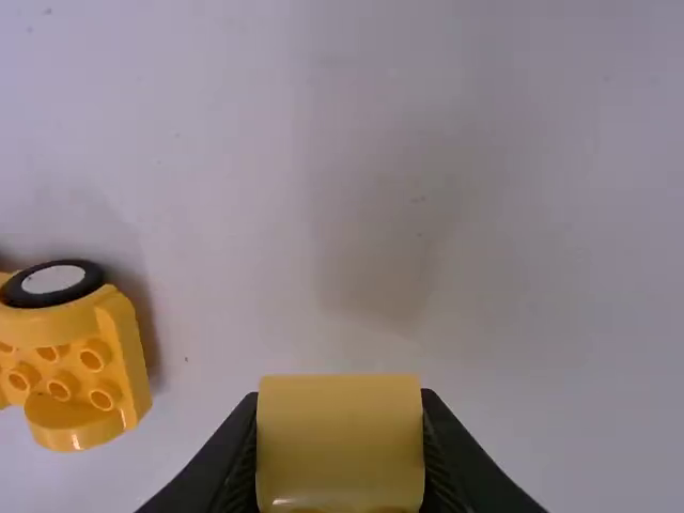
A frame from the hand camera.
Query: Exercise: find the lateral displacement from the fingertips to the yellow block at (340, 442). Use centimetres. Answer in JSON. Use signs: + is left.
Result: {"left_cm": 0.1}
